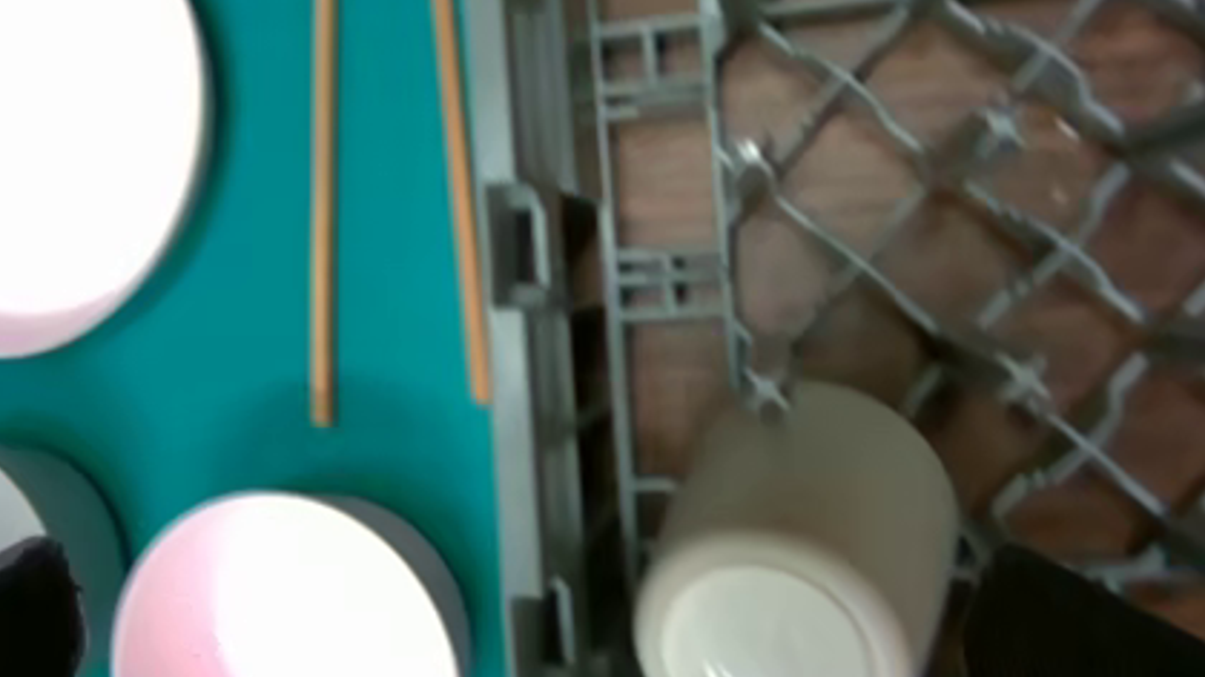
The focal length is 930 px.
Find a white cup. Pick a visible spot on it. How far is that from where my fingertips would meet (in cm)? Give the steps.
Where the fingertips would meet: pixel (517, 593), depth ≈ 9.5 cm
White cup: pixel (793, 595), depth ≈ 18.2 cm
Forward = object depth - fingertip depth = 18.2 - 9.5 = 8.7 cm
Right of the fingertips ≈ 5.4 cm
Down from the fingertips ≈ 3.3 cm
Total distance = √(forward² + right² + down²) = √(8.7² + 5.4² + 3.3²) = 10.8 cm
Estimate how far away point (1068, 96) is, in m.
0.255
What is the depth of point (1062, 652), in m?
0.079
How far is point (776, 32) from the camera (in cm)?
27.8
